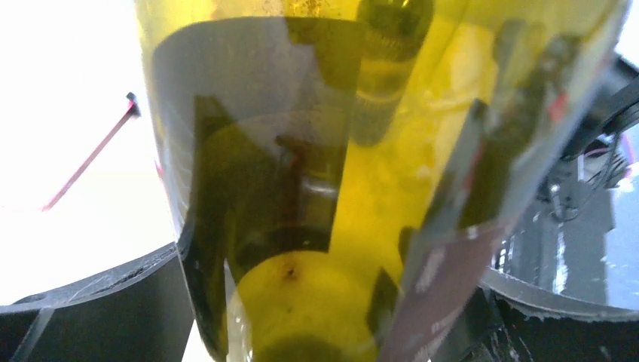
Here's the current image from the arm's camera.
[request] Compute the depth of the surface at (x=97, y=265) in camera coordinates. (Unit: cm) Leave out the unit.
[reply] 33.4
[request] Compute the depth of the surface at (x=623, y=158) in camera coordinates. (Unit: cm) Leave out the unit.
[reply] 43.1
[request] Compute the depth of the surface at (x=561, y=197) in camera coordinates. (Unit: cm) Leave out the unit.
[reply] 39.9
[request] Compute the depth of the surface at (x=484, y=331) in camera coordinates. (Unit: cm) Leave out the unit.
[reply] 8.0
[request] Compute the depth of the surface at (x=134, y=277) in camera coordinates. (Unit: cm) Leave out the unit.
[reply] 9.0
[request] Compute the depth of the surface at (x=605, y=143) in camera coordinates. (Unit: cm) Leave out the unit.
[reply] 42.9
